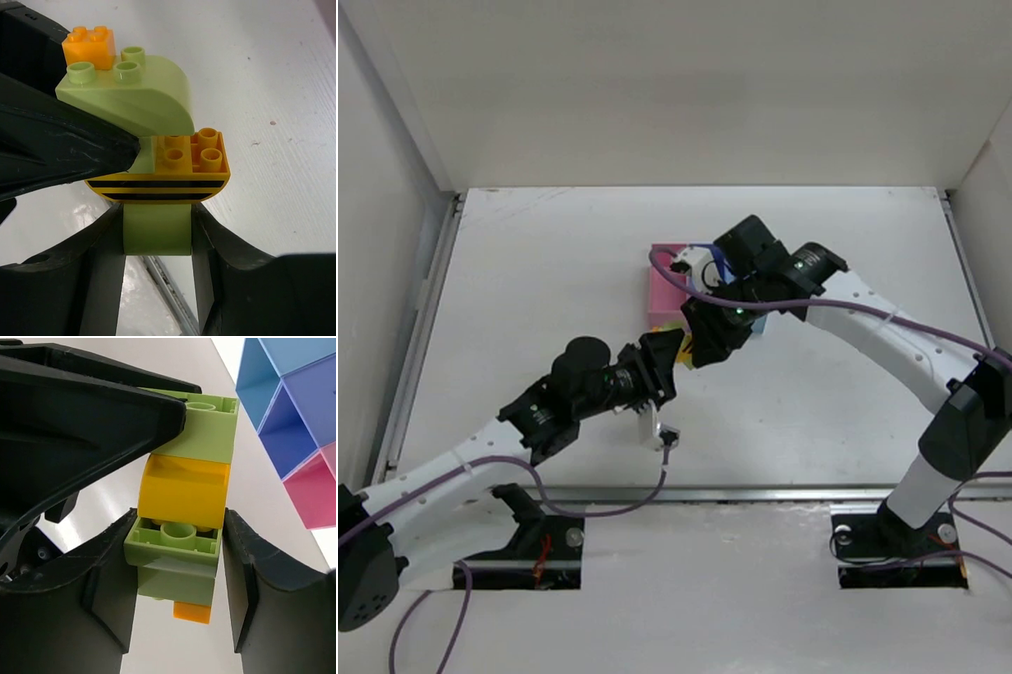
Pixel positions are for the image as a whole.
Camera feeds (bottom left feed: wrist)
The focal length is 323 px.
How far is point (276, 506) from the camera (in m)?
0.667
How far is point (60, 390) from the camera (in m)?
0.112
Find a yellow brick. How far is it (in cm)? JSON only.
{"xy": [184, 489], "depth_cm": 11.7}
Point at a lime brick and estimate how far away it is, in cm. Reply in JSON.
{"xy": [174, 551], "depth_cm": 11.2}
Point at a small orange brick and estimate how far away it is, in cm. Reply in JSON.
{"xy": [193, 611], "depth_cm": 13.3}
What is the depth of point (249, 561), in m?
0.087
